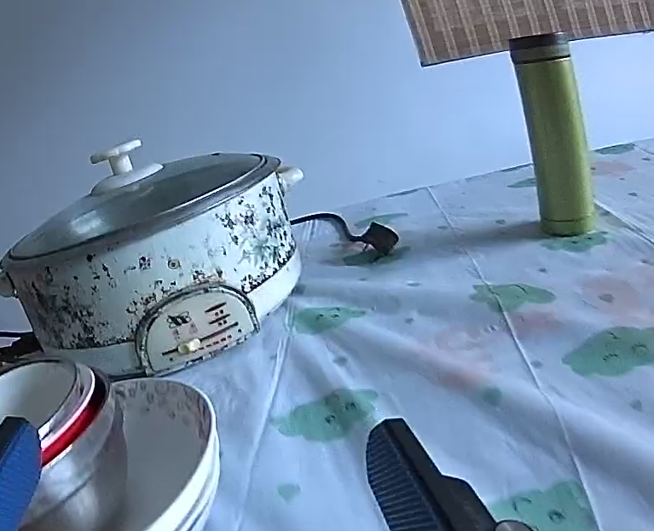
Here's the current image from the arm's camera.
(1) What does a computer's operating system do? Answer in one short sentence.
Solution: It manages the computer's hardware and lets other programs run on it.
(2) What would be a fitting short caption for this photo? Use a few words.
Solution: Electric cooker on a patterned tablecloth
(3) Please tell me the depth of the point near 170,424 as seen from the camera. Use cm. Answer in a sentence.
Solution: The point near 170,424 sits 27.4 centimeters from the camera.
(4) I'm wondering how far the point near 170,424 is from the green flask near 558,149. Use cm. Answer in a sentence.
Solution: The distance from the green flask near 558,149 to the point near 170,424 is 40.4 centimeters.
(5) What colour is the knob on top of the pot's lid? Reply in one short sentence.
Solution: The knob on the lid is white.
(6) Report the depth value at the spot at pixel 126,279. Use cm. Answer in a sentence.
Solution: The camera sees the spot at pixel 126,279 at a depth of 36.5 centimeters.
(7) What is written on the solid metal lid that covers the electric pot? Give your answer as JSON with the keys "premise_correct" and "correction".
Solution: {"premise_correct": false, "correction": "The pot's lid is not solid metal; it is see-through with a rim around it."}
